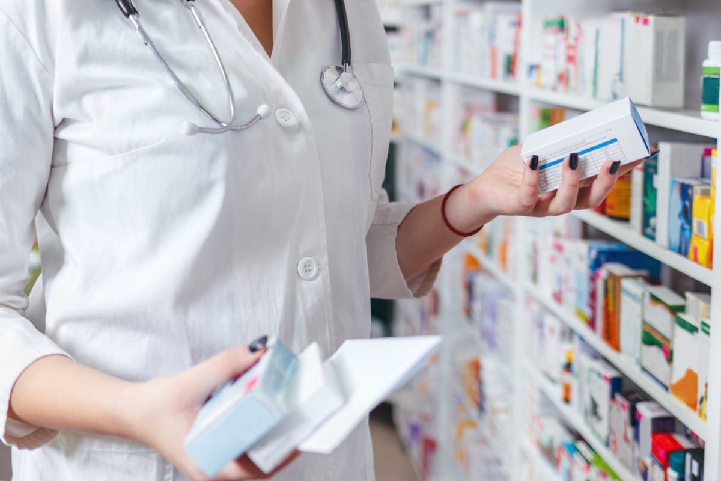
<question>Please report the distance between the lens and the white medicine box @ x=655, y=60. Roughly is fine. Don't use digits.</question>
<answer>One hundred fifty-one centimetres</answer>
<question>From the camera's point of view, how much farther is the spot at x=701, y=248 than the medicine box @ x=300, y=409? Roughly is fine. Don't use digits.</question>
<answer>Forty-two centimetres</answer>
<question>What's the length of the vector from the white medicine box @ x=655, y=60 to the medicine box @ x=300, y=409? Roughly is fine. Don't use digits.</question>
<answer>Seventy-eight centimetres</answer>
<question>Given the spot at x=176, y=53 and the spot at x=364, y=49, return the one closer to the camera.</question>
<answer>The spot at x=176, y=53</answer>
